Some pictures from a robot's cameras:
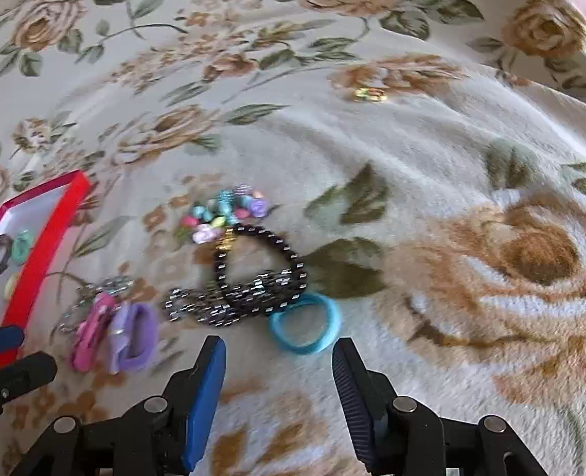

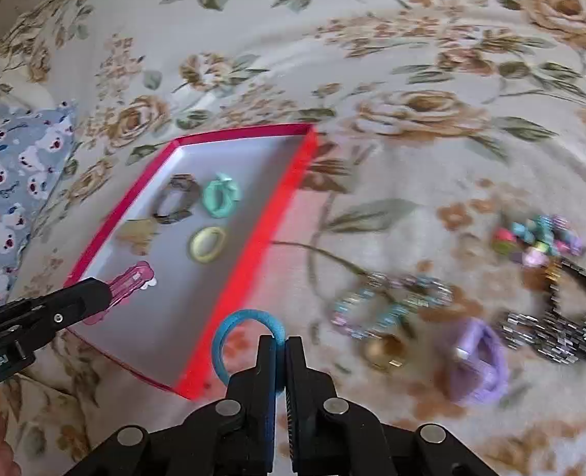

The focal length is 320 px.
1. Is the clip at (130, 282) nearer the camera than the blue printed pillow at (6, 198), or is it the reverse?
clip
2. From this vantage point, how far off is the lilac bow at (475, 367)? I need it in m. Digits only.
0.128
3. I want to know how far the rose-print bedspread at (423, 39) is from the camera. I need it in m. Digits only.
0.392
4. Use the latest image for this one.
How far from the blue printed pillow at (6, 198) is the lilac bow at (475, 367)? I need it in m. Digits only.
0.817
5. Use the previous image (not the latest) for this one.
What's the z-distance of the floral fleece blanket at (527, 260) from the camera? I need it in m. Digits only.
0.141
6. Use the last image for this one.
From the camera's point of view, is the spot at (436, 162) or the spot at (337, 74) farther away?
spot at (337, 74)
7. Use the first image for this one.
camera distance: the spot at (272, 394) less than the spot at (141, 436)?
no
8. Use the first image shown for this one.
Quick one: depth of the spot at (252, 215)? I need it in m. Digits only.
0.216
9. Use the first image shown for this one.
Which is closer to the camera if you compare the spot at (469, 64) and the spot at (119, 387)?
spot at (119, 387)
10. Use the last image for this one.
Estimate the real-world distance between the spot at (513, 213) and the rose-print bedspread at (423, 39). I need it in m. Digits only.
0.353
